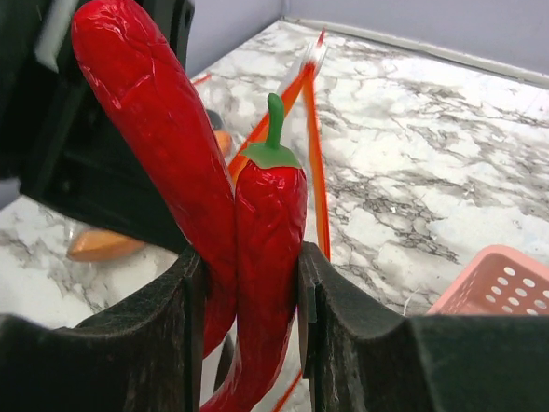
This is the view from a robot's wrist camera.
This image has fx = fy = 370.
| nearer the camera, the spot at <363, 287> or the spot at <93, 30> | the spot at <93, 30> |
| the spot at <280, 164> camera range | 11.7 cm |
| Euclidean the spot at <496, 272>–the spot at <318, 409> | 26.8 cm |
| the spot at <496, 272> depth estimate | 29.7 cm |
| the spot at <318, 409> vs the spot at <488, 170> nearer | the spot at <318, 409> |
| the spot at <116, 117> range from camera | 9.8 cm |
